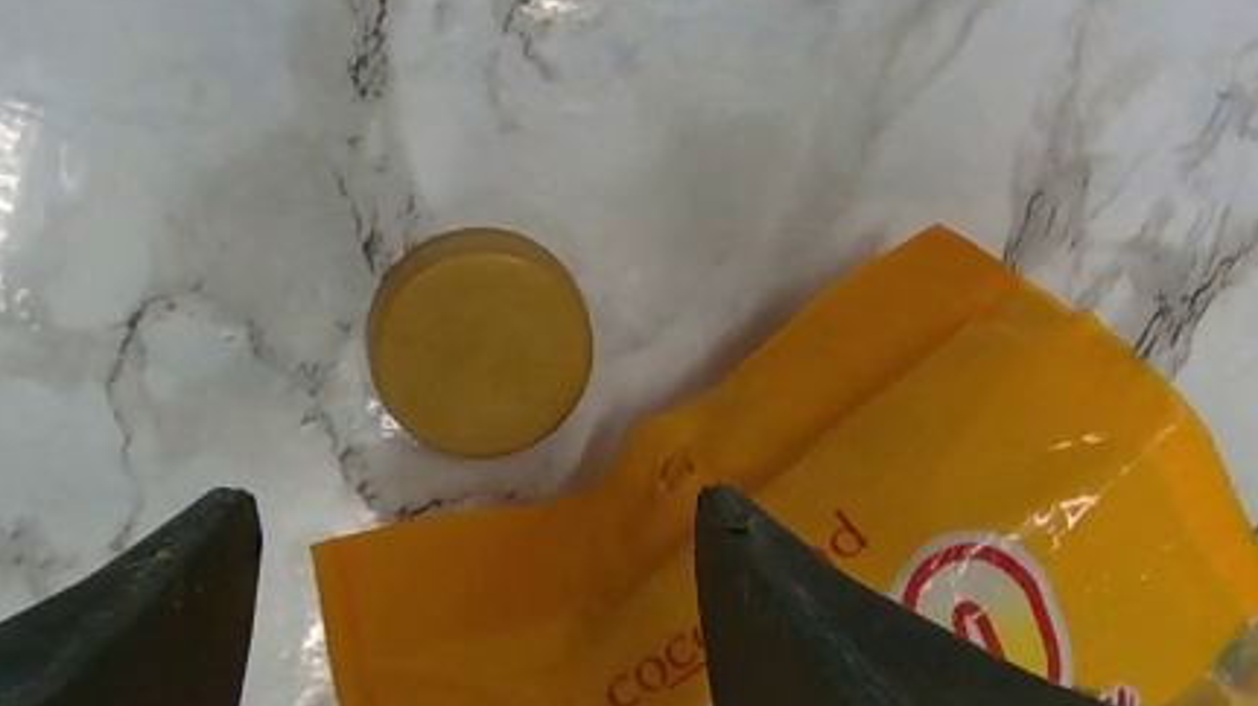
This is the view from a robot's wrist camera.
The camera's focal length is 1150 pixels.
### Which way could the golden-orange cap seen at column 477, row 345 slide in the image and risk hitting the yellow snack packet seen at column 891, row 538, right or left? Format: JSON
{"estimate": "right"}

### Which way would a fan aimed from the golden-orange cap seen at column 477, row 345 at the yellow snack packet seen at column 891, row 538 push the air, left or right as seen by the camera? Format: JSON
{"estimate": "right"}

